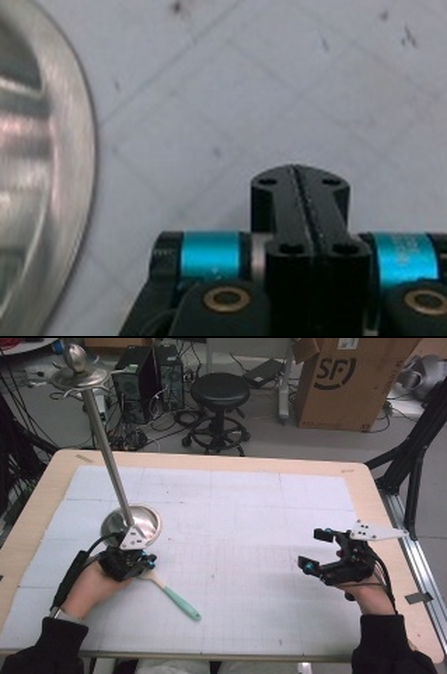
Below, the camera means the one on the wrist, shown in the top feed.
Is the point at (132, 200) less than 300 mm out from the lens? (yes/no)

yes

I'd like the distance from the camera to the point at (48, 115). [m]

0.13 m

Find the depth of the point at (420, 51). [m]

0.13 m

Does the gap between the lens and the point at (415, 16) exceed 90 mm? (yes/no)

yes

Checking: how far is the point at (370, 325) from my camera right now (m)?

0.08 m

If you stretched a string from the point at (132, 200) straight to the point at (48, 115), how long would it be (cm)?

3 cm

